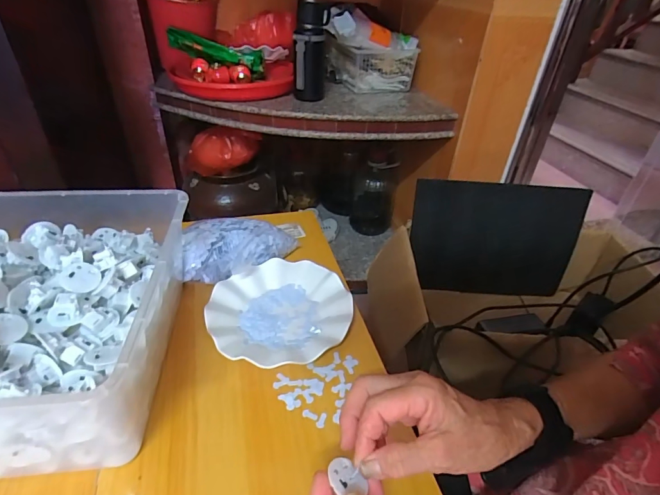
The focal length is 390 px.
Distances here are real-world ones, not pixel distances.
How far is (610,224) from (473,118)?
3.705 ft

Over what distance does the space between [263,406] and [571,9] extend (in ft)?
3.417

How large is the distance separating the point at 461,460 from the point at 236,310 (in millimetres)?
330

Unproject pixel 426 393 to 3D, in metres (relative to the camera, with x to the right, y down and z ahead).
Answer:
(0.072, 0.109, 0.290)

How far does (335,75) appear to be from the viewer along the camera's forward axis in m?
1.173

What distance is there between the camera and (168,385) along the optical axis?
0.424 meters

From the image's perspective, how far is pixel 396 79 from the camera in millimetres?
1102

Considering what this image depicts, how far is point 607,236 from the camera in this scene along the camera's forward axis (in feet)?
2.579

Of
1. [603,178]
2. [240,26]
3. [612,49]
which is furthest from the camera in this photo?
[612,49]

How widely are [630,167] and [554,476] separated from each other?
1.939 metres

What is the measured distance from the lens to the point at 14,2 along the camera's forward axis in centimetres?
81.6

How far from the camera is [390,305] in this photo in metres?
0.668

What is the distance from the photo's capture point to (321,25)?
955 millimetres

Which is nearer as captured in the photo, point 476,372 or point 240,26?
point 476,372

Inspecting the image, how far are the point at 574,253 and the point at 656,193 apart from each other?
1310mm

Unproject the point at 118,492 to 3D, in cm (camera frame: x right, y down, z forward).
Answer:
(-18.5, 21.4, 33.9)

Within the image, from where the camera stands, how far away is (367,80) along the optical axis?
3.557ft

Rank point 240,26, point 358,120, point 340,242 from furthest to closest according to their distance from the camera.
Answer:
point 340,242
point 240,26
point 358,120

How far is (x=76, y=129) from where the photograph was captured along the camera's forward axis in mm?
1044

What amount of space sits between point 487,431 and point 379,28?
103.2cm

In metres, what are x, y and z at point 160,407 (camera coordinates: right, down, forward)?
(-0.173, 0.164, 0.397)

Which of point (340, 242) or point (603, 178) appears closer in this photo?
point (340, 242)

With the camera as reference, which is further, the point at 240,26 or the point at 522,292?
the point at 240,26
